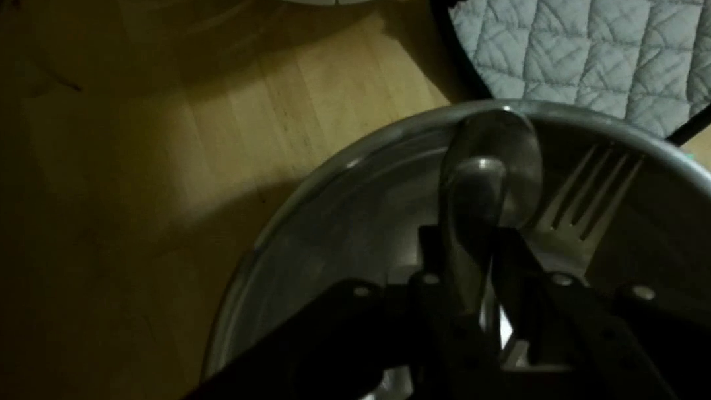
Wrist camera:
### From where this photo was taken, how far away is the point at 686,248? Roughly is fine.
19 cm

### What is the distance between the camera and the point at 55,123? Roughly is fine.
30 cm

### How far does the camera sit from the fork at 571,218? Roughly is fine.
19 cm

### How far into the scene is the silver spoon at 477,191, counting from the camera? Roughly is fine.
16 cm

